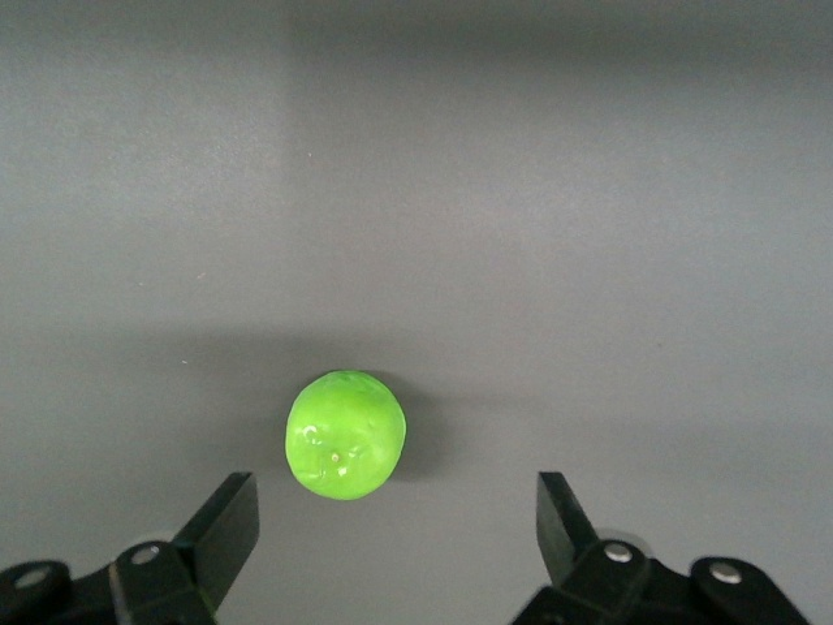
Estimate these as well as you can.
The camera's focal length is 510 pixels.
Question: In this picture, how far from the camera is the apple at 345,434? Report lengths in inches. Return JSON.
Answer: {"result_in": 11.5}

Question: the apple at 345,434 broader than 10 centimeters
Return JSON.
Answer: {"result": false}

